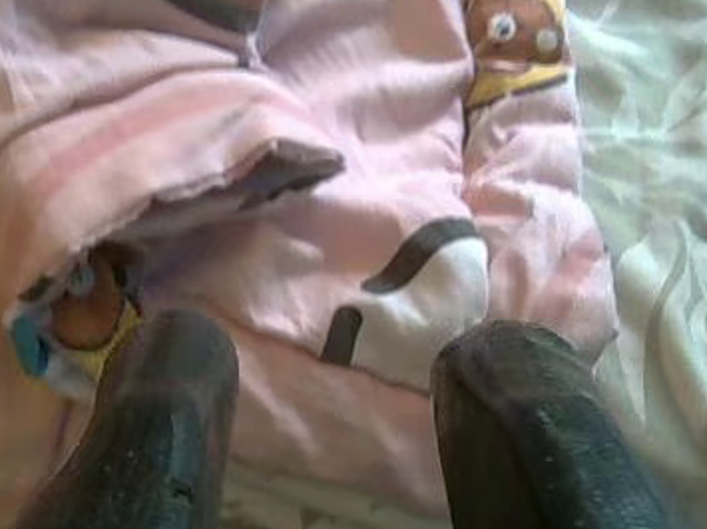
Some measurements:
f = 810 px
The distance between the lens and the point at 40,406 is 10 inches.
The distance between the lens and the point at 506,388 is 3 inches.
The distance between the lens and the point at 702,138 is 14 inches.
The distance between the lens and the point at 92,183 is 8 inches.
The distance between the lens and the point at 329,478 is 10 inches.
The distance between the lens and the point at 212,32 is 10 inches.
